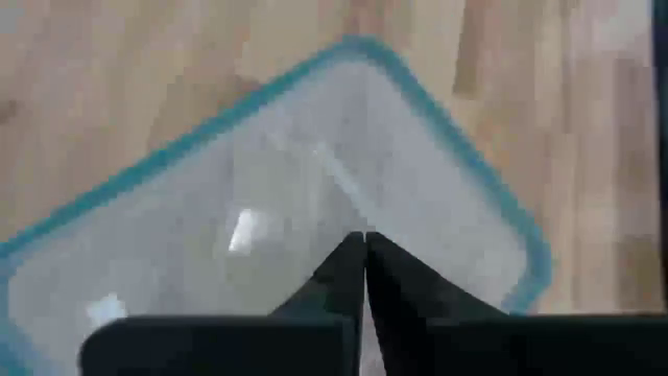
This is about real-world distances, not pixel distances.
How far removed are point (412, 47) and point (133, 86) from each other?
0.779 feet

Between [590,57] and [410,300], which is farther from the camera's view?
[590,57]

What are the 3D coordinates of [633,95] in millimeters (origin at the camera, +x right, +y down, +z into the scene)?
(338, -109, 382)

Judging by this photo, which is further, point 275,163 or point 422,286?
point 275,163

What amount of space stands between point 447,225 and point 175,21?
0.886 feet

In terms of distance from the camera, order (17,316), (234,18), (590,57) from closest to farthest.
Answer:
(17,316) → (234,18) → (590,57)

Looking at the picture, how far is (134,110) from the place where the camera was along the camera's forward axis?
0.776 ft

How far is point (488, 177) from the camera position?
0.990ft

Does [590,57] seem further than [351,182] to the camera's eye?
Yes

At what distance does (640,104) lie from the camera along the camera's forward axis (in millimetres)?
381

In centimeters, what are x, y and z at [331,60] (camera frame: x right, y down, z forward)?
(-0.5, -11.2, 28.9)

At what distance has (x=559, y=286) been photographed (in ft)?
0.964

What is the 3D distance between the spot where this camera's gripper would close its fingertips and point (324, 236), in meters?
0.150

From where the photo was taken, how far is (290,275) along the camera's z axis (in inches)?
9.62

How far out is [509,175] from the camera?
309 mm

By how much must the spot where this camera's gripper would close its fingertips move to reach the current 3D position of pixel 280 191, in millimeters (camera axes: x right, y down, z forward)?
(-53, -19, 146)

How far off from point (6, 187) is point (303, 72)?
0.699ft

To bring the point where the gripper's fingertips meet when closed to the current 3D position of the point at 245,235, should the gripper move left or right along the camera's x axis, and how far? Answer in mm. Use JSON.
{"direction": "left", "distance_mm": 75}

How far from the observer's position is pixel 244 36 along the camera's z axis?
0.273 meters

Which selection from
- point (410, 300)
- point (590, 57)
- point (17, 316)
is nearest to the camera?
point (410, 300)

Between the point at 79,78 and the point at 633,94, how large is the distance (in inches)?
21.24

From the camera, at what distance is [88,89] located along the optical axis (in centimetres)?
23.2

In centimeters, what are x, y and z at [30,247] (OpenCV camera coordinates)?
(-18.5, 3.4, 20.2)

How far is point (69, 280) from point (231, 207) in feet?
0.343

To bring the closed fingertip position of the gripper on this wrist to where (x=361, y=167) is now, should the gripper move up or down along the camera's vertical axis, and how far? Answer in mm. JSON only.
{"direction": "up", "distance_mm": 38}

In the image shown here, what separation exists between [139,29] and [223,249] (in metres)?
0.177

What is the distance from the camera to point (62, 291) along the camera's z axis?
20.1 centimetres
